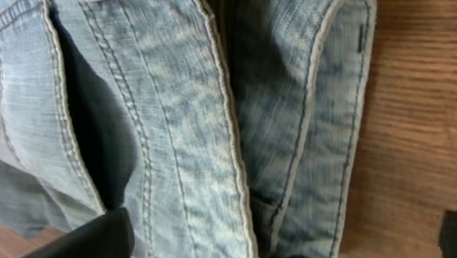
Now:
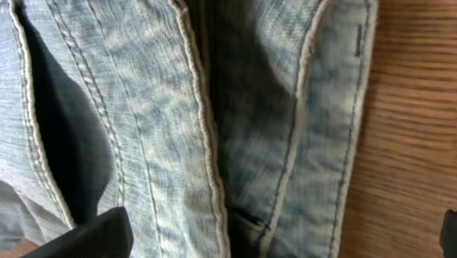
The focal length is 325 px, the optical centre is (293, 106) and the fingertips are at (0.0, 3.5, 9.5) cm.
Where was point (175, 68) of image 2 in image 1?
[203, 66]
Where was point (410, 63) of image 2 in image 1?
[405, 57]
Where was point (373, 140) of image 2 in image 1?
[374, 126]
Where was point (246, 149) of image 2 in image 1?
[261, 135]
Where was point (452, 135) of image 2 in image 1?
[442, 120]
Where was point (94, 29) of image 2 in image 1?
[126, 32]
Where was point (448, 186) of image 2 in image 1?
[440, 165]
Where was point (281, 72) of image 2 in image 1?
[294, 67]
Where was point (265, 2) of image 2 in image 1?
[280, 8]
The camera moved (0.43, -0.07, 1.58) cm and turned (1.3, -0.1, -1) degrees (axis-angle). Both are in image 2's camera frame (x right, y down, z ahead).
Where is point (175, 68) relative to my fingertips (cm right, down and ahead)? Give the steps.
In image 1: (203, 66)
Lens distortion: small
With the camera's turn undone = (203, 66) rotated by (-1.3, 0.1, 1) degrees = (204, 72)
Parallax in x = 204 - 175 = 29 px
Pixels from centre = 204 - 293 = -89 px
Depth = (focal length · move right - pixels from centre · move ahead) / parallax = (325 · 0.43 - (-89) · 1.58) / 29 = (139.75 - (-140.62)) / 29 = 280.37 / 29 = 9.7 cm
Right of the camera = (x - centre x) · depth / focal length = (175 - 293) · 9.7 / 325 = -3.5 cm
Down from the camera = (y - centre y) · depth / focal length = (68 - 106) · 9.7 / 325 = -1.1 cm
From the fingertips = (right, down, depth) - fingertips = (-3.5, -1.1, 9.7) - (0.0, 3.5, 9.5) = (-3.5, -4.6, 0.2) cm
Is that point where the fingertips would close? no
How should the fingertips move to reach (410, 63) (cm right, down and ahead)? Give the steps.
In image 1: (405, 57)
Lens distortion: small
With the camera's turn undone = (405, 57) rotated by (-1.3, 0.1, 1) degrees = (406, 66)
Parallax in x = 406 - 410 = -4 px, too small to triangulate
Estimated depth ≈ 11.1 cm
Right of the camera = (x - centre x) · depth / focal length = (410 - 293) · 11.1 / 325 = 4.0 cm
Down from the camera = (y - centre y) · depth / focal length = (63 - 106) · 11.1 / 325 = -1.5 cm
From the fingertips = (right, down, depth) - fingertips = (4.0, -1.5, 11.1) - (0.0, 3.5, 9.5) = (4.0, -5.0, 1.6) cm
Is that point where the fingertips would close? no
